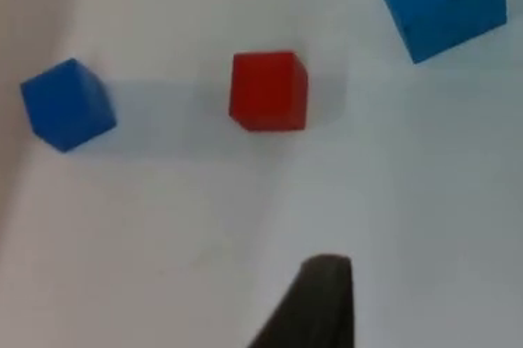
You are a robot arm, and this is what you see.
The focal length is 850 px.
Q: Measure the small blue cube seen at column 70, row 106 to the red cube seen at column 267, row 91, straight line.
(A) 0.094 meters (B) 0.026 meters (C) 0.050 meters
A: (A)
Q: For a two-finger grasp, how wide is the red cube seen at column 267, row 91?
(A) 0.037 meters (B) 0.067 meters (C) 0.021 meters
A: (A)
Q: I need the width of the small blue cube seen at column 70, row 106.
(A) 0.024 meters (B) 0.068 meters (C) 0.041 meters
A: (C)
